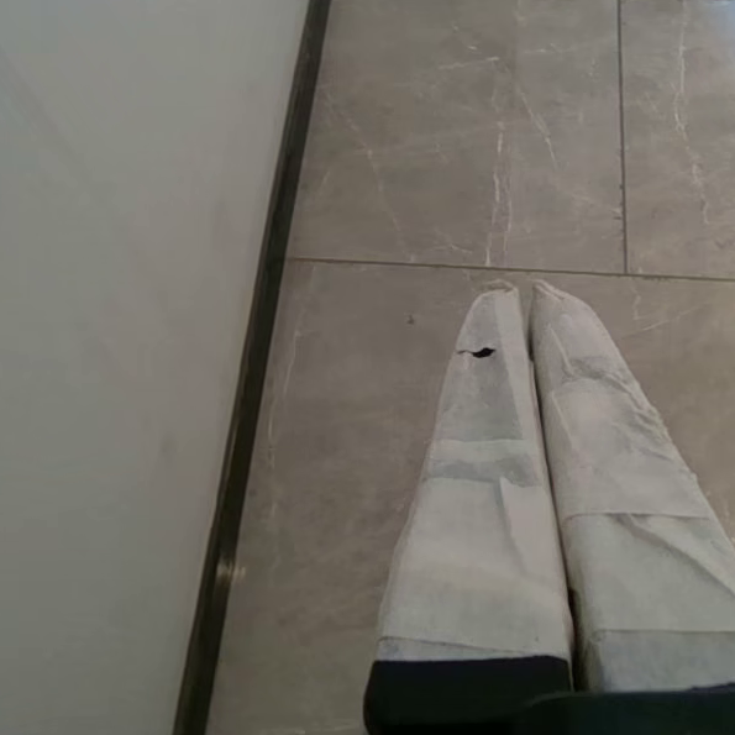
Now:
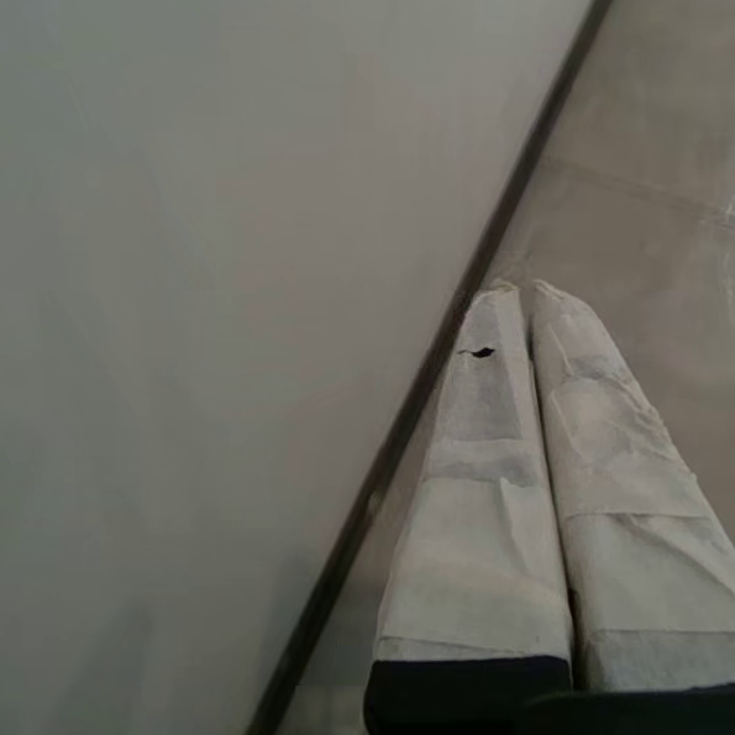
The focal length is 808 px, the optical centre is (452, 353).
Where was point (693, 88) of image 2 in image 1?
[422, 140]
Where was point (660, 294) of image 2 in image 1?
[443, 367]
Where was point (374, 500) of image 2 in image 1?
[204, 691]
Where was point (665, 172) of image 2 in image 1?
[416, 236]
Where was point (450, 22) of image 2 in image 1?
[82, 215]
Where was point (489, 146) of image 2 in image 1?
[209, 286]
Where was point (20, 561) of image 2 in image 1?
out of view
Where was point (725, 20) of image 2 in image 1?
[435, 61]
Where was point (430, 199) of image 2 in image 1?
[143, 384]
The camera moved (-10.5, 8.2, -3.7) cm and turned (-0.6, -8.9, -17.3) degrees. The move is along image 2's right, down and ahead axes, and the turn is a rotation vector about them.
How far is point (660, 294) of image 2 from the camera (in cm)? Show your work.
Match in image 1: (443, 367)
Lens distortion: small
Corrected for the turn = (443, 367) rotated by (0.6, 8.9, 17.3) degrees = (565, 374)
Parallax in x = 565 − 660 = -95 px
Pixels from centre = 565 − 452 = 113 px
Depth = (focal length × move right − pixels from centre × move ahead) ÷ parallax = (808 × (-10.5) − 113 × (-3.7)) ÷ (-95) = (-8484 − (-418.1)) ÷ (-95) = -8065.9 ÷ (-95) = 84.9 cm
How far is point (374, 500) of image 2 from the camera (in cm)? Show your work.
Match in image 1: (204, 691)
Lens distortion: small
Corrected for the turn = (204, 691) rotated by (0.6, 8.9, 17.3) degrees = (252, 601)
Parallax in x = 252 − 374 = -122 px
Pixels from centre = 252 − 452 = -200 px
Depth = (focal length × move right − pixels from centre × move ahead) ÷ parallax = (808 × (-10.5) − (-200) × (-3.7)) ÷ (-122) = (-8484 − 740) ÷ (-122) = -9224 ÷ (-122) = 75.6 cm
